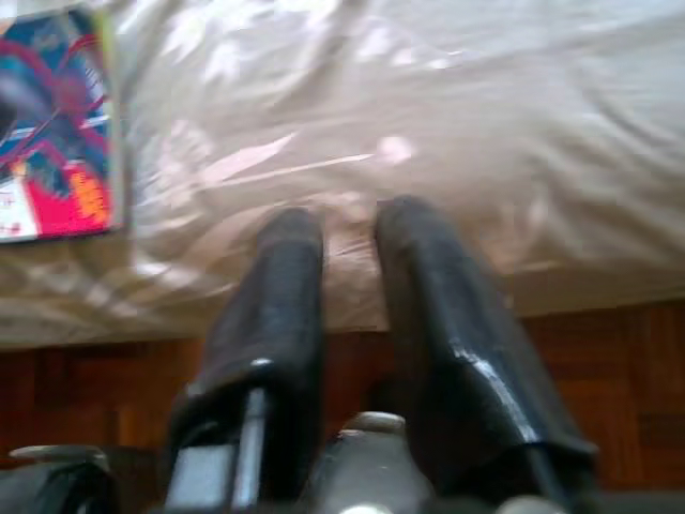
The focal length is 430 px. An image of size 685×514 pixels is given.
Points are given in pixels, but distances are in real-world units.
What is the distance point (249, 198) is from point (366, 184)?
80 mm

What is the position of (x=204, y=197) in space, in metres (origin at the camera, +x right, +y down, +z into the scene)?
(-0.094, -0.038, 0.288)

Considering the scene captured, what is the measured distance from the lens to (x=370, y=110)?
11.57 inches

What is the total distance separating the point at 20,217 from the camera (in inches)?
10.59

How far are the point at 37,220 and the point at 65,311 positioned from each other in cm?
6.9

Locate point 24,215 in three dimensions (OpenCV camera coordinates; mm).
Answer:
(-204, -24, 269)

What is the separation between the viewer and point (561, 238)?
0.300 m

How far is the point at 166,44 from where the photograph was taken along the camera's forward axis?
29.8 centimetres

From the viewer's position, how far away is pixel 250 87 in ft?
0.968

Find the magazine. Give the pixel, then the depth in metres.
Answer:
[52,127], 0.275 metres

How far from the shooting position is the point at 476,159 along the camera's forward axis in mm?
289

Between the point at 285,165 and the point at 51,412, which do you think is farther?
the point at 51,412

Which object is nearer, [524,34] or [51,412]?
[524,34]

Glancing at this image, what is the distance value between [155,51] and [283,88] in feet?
0.310

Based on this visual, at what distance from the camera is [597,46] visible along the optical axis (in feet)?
0.970

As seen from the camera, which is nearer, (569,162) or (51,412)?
(569,162)

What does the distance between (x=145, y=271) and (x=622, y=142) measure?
1.116 feet

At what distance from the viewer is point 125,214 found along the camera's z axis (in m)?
0.277
